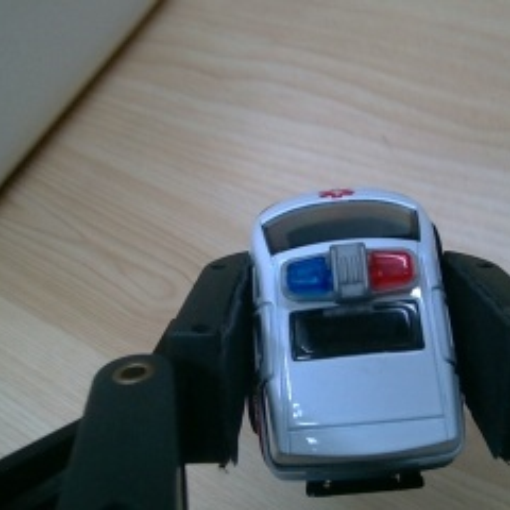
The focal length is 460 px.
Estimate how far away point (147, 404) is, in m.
0.06
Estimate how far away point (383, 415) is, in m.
0.08
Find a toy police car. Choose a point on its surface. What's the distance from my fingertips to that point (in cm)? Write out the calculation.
Where the fingertips would meet: pixel (343, 281), depth ≈ 11.2 cm
Toy police car: pixel (355, 404), depth ≈ 7.9 cm
Ahead = object depth - fingertip depth = 7.9 - 11.2 = -3.3 cm
Right of the fingertips ≈ 0.0 cm
Down from the fingertips ≈ 1.9 cm
Total distance = √(ahead² + right² + down²) = √((-3.3)² + 0.0² + 1.9²) = 3.8 cm
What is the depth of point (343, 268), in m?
0.09
